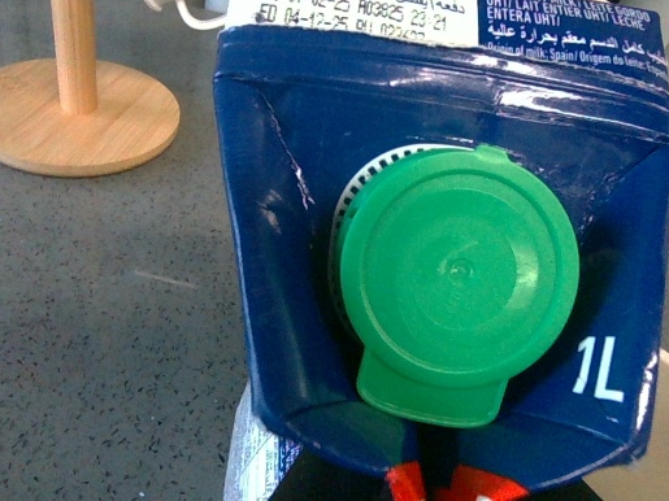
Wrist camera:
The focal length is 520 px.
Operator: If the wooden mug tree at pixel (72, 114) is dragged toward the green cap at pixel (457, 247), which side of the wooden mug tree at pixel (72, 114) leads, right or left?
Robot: right
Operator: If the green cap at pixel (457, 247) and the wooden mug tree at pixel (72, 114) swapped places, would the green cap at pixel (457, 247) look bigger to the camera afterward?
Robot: no
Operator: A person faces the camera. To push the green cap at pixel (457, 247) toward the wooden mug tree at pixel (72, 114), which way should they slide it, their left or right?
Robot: right
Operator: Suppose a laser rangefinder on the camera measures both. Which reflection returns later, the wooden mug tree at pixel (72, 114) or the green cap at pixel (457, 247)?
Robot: the wooden mug tree
